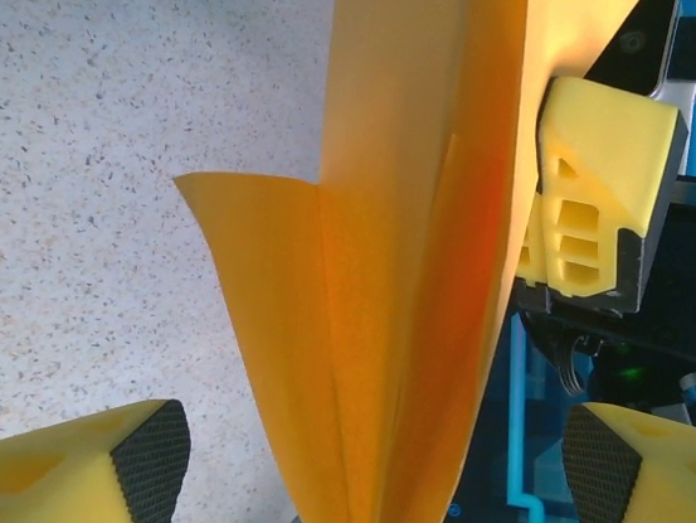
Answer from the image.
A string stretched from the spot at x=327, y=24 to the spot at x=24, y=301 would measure 44 cm.
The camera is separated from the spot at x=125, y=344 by 29 cm.
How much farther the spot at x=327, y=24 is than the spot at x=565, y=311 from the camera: 38 cm.
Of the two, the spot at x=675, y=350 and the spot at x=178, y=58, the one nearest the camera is the spot at x=675, y=350.
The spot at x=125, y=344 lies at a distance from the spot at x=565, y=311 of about 25 cm.
